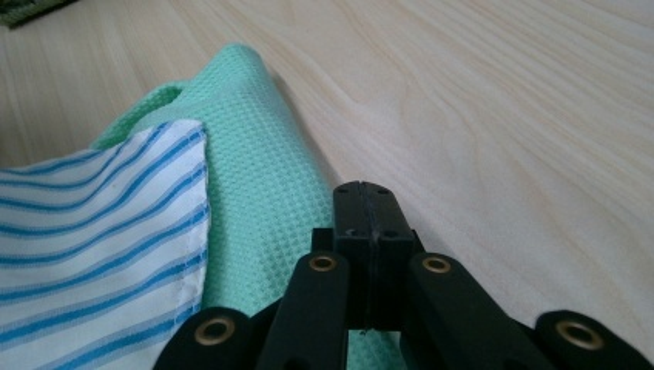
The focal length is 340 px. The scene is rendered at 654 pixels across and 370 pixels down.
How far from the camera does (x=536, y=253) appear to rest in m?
0.11

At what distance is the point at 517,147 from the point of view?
13.1 cm

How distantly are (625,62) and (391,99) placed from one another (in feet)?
0.33

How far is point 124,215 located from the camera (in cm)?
13.4

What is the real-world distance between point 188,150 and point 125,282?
0.05 metres

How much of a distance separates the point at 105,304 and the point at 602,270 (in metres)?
0.17

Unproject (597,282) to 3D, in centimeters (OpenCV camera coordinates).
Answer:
(8.5, 3.1, 10.5)

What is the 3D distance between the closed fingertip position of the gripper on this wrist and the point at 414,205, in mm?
28

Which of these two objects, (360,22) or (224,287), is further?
(360,22)

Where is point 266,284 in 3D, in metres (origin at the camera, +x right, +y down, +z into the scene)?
(-0.016, 0.027, 0.089)

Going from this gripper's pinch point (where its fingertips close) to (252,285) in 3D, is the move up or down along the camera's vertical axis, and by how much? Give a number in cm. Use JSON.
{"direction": "down", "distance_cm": 2.1}

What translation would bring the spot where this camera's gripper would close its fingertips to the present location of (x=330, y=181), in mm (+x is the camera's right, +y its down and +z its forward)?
(-7, -8, 24)

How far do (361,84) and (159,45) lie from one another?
0.13 meters

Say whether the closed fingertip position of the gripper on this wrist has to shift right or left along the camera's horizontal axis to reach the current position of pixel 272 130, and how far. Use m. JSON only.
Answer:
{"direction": "left", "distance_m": 0.029}

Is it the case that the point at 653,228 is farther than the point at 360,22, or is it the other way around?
the point at 360,22

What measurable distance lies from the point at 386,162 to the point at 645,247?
0.09 metres

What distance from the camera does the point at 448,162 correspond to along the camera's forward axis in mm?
132

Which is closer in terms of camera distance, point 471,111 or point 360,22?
point 471,111

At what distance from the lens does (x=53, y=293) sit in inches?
4.78

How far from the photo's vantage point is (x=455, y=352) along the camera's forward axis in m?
0.05

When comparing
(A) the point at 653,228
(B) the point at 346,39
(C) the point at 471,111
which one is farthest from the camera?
(B) the point at 346,39

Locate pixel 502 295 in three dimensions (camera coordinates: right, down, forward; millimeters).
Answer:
(57, 36, 107)

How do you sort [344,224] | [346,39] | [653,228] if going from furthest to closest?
[346,39], [653,228], [344,224]

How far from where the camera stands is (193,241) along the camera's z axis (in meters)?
0.10

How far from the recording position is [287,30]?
0.18 metres

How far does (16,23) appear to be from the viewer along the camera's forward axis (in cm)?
23.5

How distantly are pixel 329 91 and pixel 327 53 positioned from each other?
0.03m
